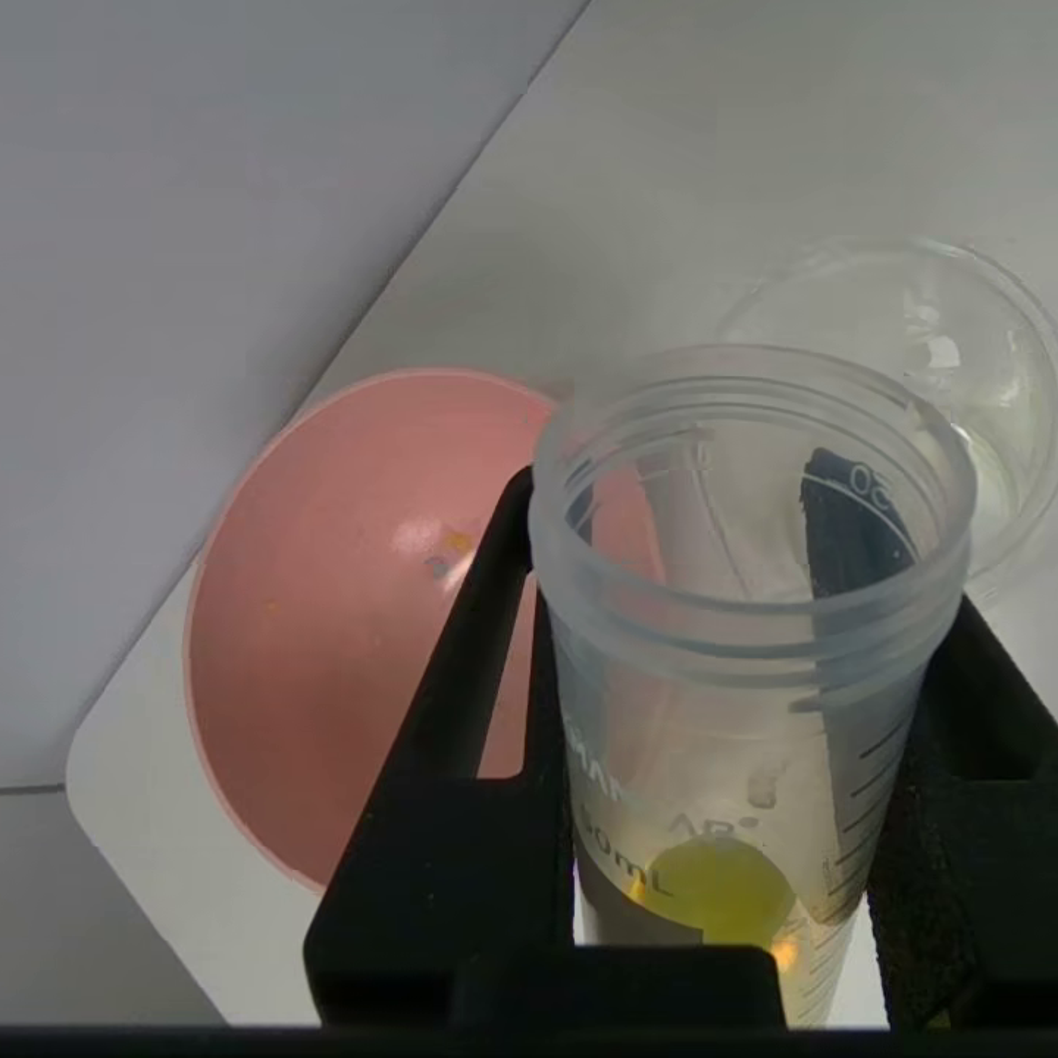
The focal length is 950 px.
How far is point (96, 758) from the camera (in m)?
0.385
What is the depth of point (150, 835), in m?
0.371
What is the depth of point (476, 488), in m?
0.317
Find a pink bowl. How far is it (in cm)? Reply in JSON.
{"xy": [344, 541], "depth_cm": 31.7}
